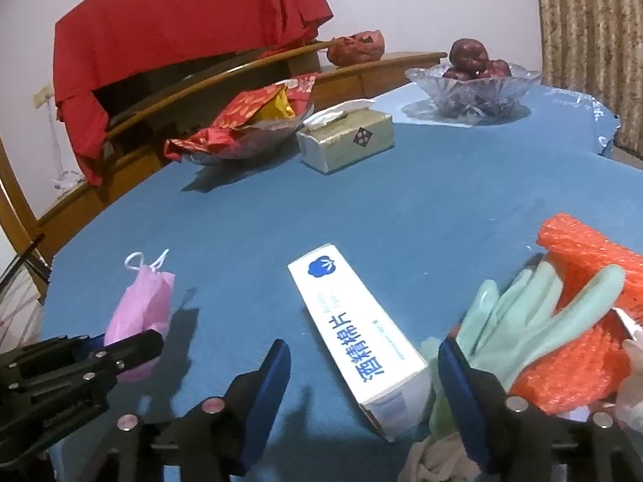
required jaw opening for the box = 0.03 m
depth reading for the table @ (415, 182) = 0.34 m
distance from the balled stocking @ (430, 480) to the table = 0.31 m
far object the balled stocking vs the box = the box
